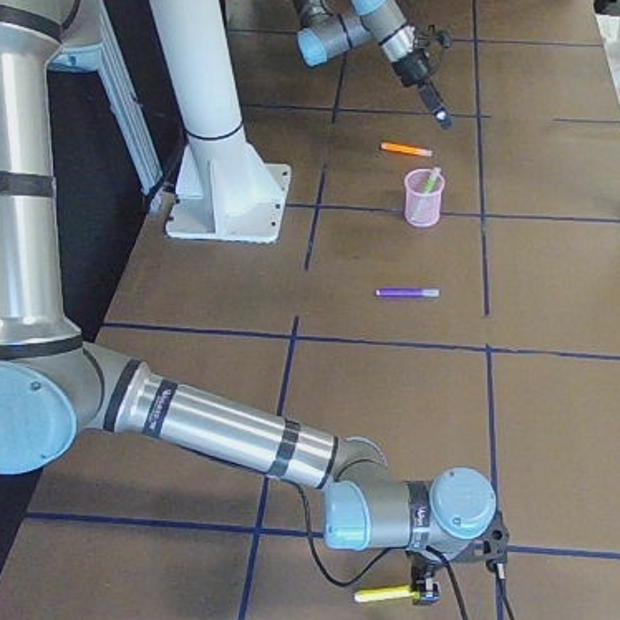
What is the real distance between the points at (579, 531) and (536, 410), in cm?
23.5
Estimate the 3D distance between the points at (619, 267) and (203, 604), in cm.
108.5
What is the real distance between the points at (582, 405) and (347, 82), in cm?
119.5
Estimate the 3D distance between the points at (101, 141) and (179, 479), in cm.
82.4
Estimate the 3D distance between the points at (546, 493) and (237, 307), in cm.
72.0
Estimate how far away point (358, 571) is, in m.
0.98
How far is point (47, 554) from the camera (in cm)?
100.0
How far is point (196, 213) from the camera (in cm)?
144.3
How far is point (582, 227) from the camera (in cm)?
144.3
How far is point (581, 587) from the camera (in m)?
0.97
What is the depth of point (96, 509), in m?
1.04
